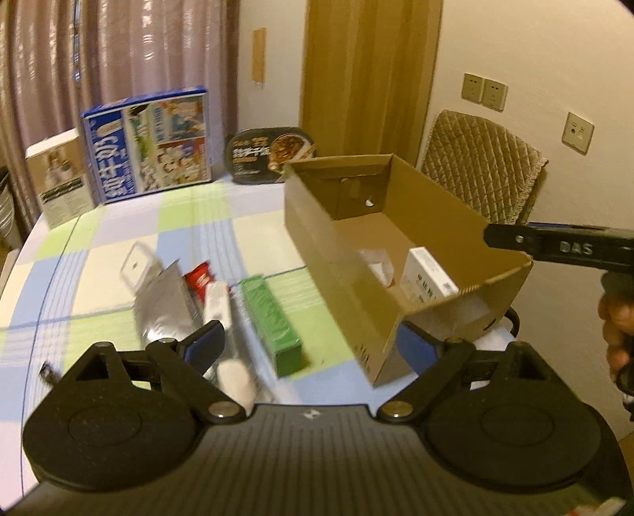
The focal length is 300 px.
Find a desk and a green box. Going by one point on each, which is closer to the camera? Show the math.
Desk: pixel (99, 238), depth ~ 47.4 cm
Green box: pixel (274, 322), depth ~ 30.2 cm
Depths: 30.2 < 47.4
Closer: green box
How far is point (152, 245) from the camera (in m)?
0.47
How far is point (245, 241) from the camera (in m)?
0.50
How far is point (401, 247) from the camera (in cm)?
51.3
